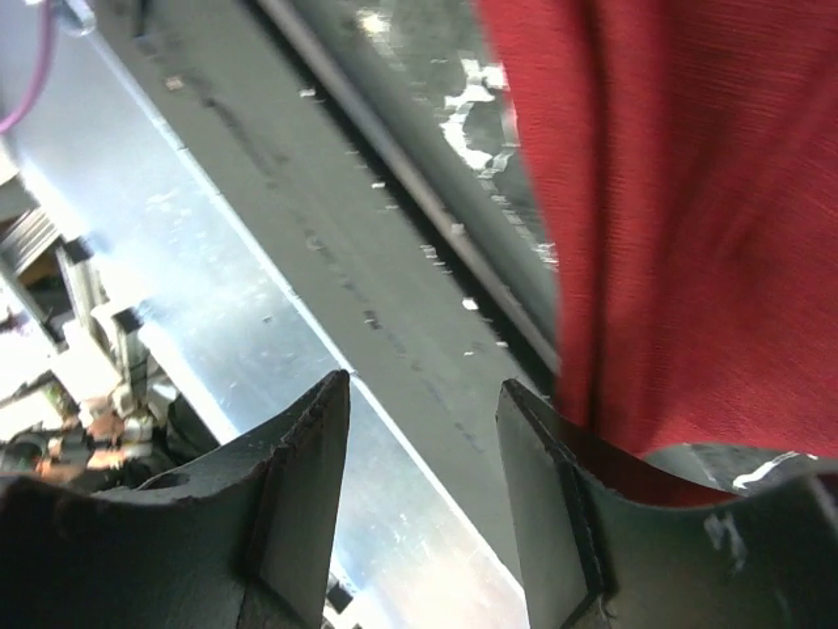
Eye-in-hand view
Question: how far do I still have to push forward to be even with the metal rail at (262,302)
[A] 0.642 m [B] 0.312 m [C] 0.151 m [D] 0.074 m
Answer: C

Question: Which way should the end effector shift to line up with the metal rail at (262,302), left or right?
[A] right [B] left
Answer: B

